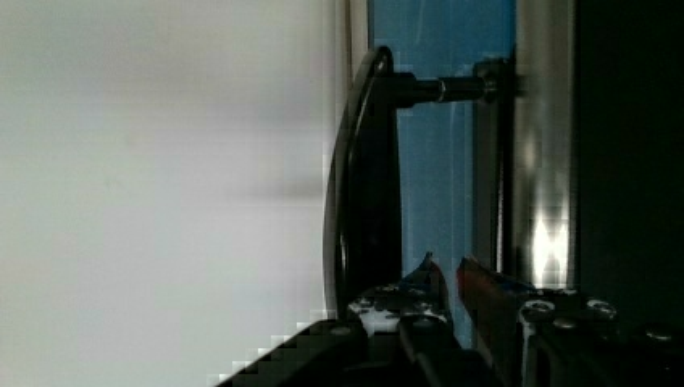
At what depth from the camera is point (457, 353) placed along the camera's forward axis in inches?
3.61

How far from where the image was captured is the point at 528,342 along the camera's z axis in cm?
12.0

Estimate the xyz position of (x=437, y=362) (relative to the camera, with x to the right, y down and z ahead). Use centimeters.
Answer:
(1.5, 3.0, 8.7)

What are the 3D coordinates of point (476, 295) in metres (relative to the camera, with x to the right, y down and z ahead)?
(0.039, 0.034, 0.157)

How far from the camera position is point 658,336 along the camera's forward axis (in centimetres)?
11.0

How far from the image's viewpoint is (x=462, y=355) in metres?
0.090

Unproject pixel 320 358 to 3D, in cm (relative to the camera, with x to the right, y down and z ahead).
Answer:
(-0.6, 3.3, 9.7)

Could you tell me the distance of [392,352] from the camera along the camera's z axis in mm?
109

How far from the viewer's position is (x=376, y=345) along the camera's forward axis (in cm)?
11.3

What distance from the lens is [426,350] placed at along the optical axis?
3.71 inches

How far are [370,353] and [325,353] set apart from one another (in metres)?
0.015

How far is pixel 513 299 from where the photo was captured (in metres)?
0.133

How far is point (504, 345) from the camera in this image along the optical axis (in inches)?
5.27
